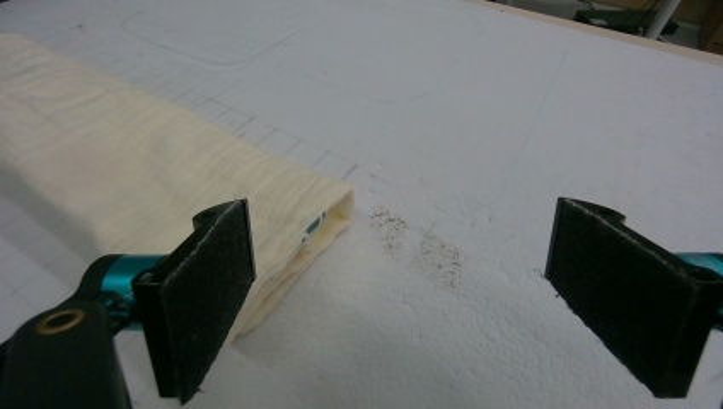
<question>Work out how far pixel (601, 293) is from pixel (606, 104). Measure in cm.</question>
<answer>It's about 22.6 centimetres.</answer>
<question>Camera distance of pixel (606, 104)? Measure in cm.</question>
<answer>Looks like 25.3 centimetres.</answer>
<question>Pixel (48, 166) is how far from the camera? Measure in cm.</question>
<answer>That's 20.2 centimetres.</answer>
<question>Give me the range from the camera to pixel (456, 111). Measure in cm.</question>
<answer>About 24.3 centimetres from the camera.</answer>
